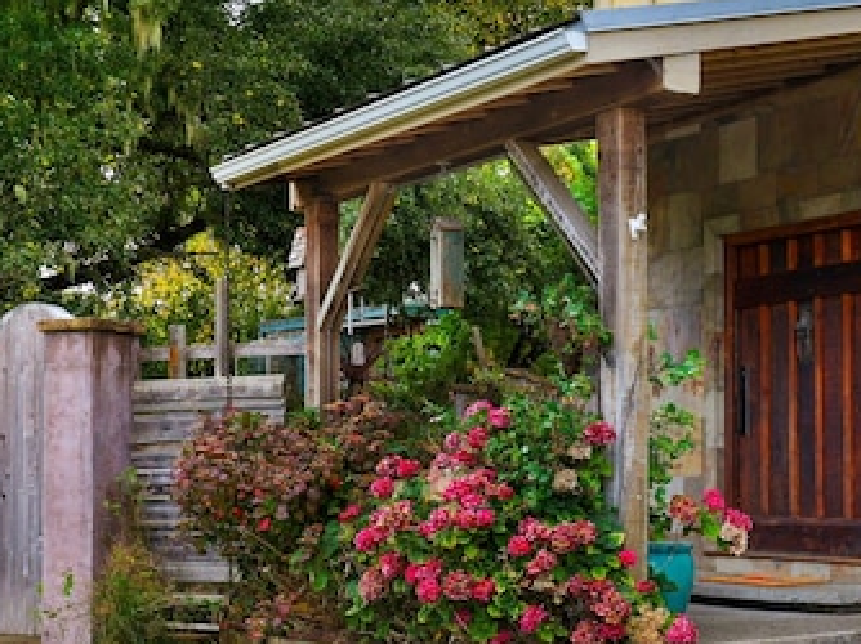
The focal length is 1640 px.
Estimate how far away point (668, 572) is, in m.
6.695
